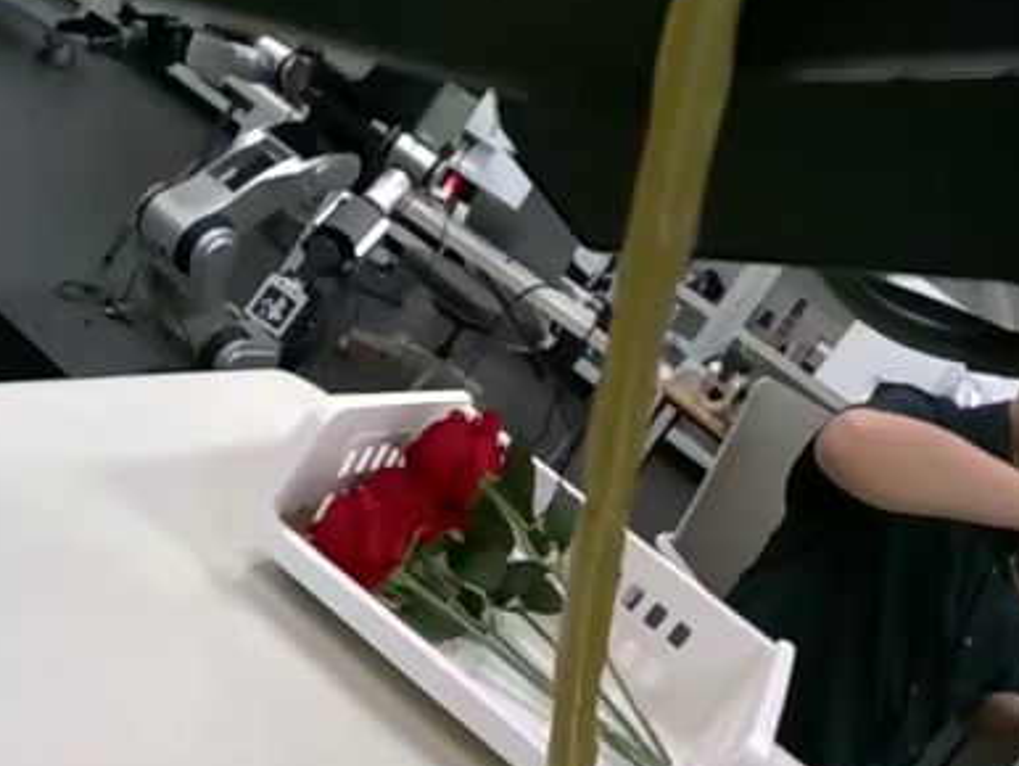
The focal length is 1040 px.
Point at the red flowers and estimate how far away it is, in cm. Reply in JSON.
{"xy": [415, 505], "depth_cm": 75.0}
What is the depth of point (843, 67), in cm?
8.8
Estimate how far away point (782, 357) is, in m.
5.677
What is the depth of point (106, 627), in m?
0.552
